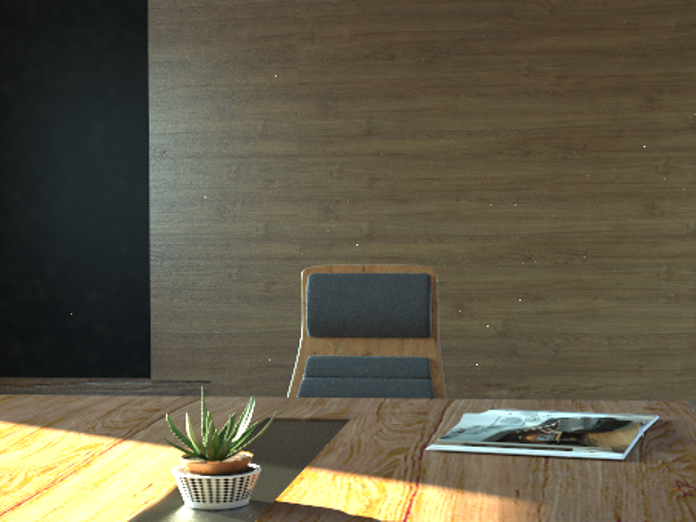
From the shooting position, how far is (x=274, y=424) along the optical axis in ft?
10.2

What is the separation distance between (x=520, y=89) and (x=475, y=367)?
1.92 m

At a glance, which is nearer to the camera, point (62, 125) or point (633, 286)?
point (633, 286)

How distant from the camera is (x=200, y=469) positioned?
2.23 meters

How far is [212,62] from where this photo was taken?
9.52 meters

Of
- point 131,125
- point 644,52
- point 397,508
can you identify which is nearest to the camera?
point 397,508

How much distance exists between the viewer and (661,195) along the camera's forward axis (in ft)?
29.9

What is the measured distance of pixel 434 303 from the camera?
3894mm

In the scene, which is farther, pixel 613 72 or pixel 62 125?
pixel 62 125

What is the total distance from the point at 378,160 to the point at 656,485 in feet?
23.3

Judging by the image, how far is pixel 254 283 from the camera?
9.53 metres

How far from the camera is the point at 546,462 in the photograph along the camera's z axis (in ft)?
8.49

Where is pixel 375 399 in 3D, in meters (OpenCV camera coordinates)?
(0.07, 0.35, 3.47)

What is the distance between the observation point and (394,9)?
30.6 feet

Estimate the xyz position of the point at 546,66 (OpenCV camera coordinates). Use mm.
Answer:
(1346, -1321, 9183)

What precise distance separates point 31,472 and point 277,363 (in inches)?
275

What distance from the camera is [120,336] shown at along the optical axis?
9.79 m

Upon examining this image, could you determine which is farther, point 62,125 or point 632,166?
point 62,125

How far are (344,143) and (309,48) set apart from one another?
2.33ft

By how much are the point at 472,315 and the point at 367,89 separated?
5.61ft

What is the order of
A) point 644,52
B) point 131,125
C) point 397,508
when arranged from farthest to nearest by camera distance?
point 131,125
point 644,52
point 397,508

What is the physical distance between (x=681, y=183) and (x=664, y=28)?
1.05 m

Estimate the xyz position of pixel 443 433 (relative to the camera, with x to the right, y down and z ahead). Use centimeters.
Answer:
(20, 37, 294)
